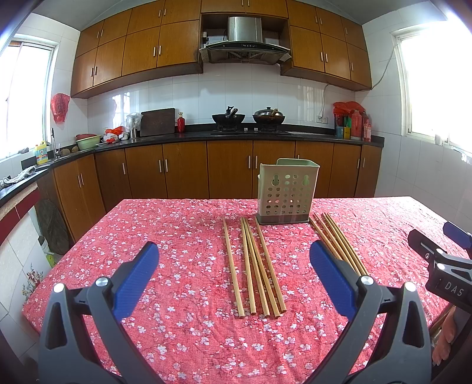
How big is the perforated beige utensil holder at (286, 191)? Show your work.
True size ~ 15.2 cm
Edges: (286, 223), (289, 158)
Size in pixels = sqrt((289 - 286)**2 + (223 - 158)**2) = 65 px
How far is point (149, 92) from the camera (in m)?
1.678
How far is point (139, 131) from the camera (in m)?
1.762
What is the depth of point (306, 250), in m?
0.313
